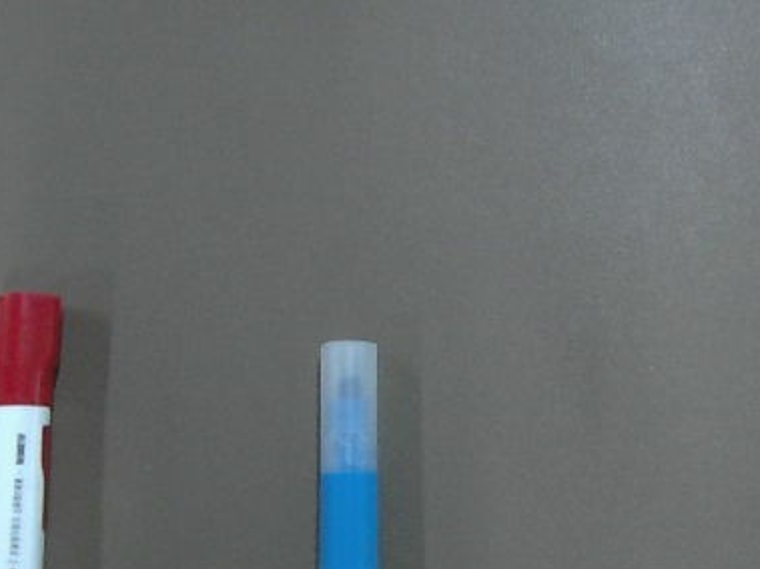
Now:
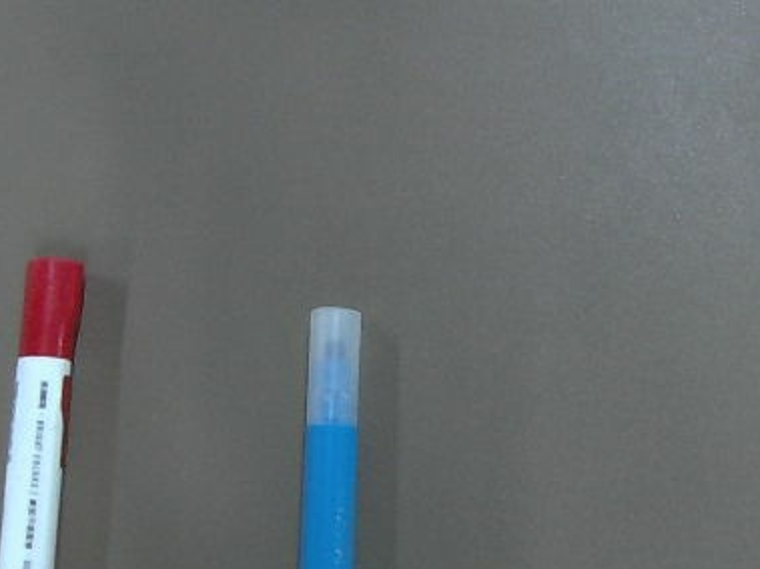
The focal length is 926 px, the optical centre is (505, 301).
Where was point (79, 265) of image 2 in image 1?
[55, 299]
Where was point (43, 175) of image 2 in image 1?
[9, 196]
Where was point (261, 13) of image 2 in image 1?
[250, 10]
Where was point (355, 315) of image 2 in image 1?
[371, 348]
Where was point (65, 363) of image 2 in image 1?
[44, 411]
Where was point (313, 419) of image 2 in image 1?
[329, 467]
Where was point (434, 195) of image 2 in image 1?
[451, 209]
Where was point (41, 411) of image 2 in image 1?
[18, 468]
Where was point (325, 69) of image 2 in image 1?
[325, 71]
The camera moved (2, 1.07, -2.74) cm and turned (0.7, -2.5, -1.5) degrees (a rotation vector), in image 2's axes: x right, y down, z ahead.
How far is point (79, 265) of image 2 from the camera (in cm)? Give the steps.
In image 1: (55, 299)
Lens distortion: small
With the camera's turn undone = (55, 299) rotated by (-0.7, 2.5, 1.5) degrees = (104, 299)
Shift in y = 299 − 265 = 34 px
Pixels from centre = 299 − 301 = -2 px
Depth = (focal length × move down − pixels from centre × move ahead) ÷ shift = (926 × 1.07 − (-2) × (-2.74)) ÷ 34 = (990.82 − 5.48) ÷ 34 = 985.34 ÷ 34 = 29.0 cm
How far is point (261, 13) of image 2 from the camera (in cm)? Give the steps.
In image 1: (250, 10)
Lens distortion: small
With the camera's turn undone = (250, 10) rotated by (-0.7, 2.5, 1.5) degrees = (301, 19)
Shift in x = 301 − 261 = 40 px
Pixels from centre = 301 − 505 = -204 px
Depth = (focal length × move right − pixels from centre × move ahead) ÷ shift = (926 × 2 − (-204) × (-2.74)) ÷ 40 = (1852 − 558.96) ÷ 40 = 1293.04 ÷ 40 = 32.3 cm
